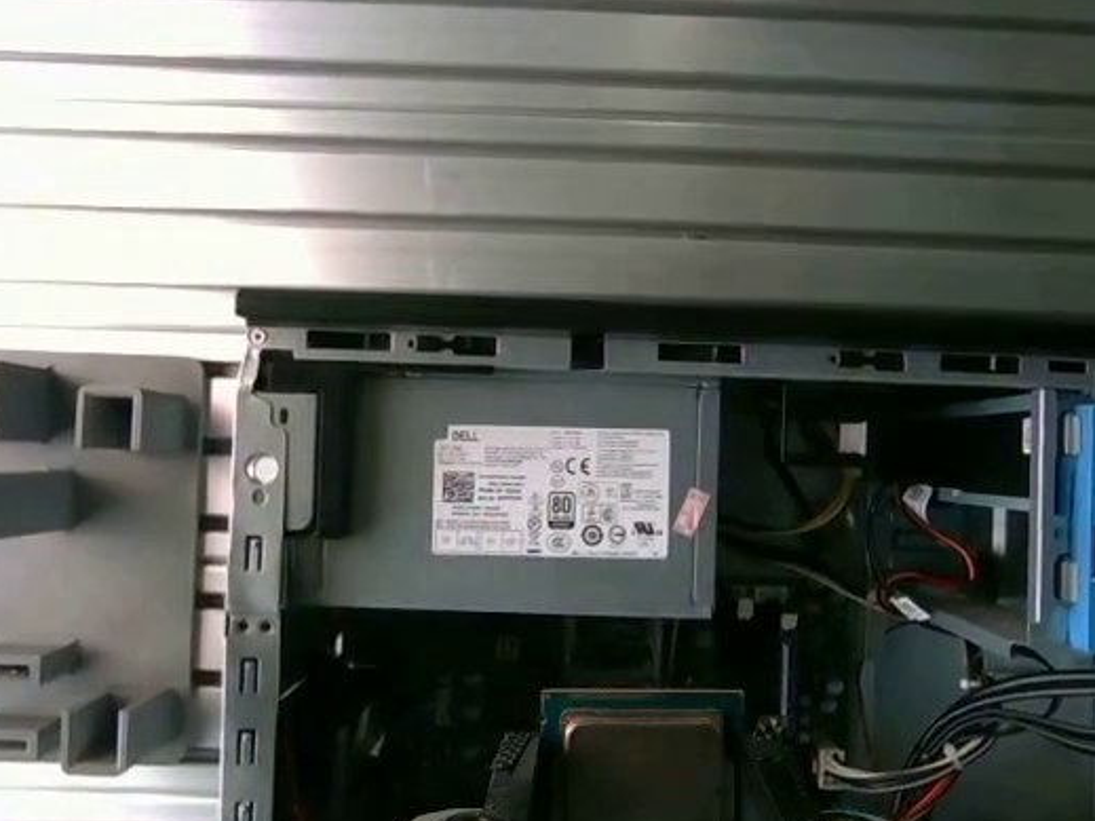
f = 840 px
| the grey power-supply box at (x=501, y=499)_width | 7.7 cm. |
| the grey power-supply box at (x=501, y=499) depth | 27.6 cm. |
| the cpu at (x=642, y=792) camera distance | 15.1 cm. |
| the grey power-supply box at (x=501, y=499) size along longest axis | 11.8 cm. |
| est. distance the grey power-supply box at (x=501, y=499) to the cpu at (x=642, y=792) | 13.8 cm. |
